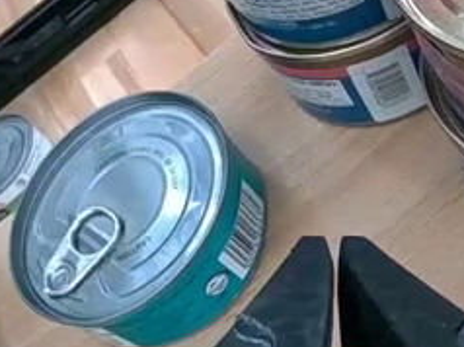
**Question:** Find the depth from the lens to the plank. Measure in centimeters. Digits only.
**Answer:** 18.9

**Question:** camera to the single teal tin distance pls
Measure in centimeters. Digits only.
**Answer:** 20.6

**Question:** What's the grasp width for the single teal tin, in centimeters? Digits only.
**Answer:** 8.3

